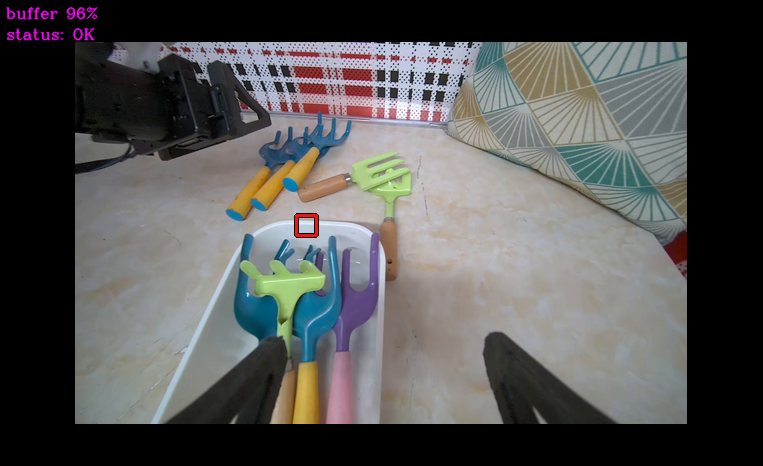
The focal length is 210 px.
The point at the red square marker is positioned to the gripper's left.
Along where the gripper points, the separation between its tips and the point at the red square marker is seventeen centimetres.
